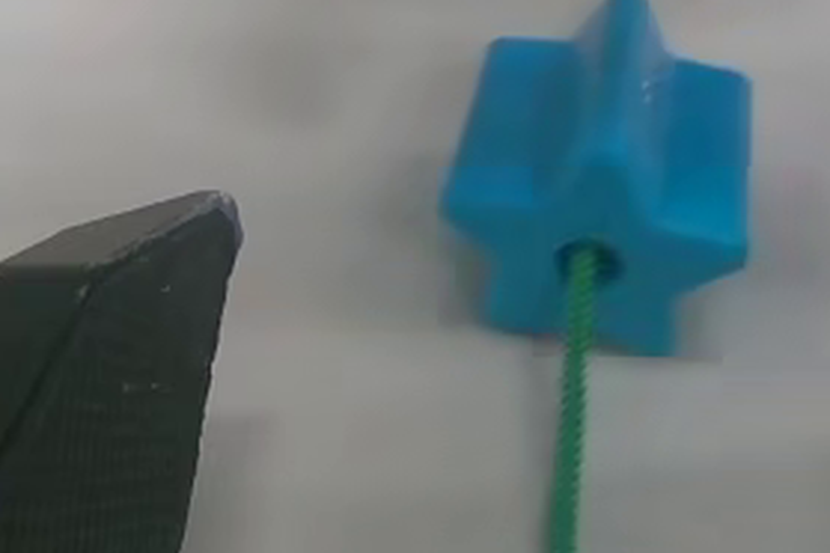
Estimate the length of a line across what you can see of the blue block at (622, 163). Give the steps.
Actual size: about 3.2 cm
Edges: (462, 136), (746, 185)
Size in pixels = sqrt((746 - 462)^2 + (185 - 136)^2) = 288 px
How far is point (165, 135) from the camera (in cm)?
15.6
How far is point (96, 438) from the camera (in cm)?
7.1
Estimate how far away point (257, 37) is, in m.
0.171
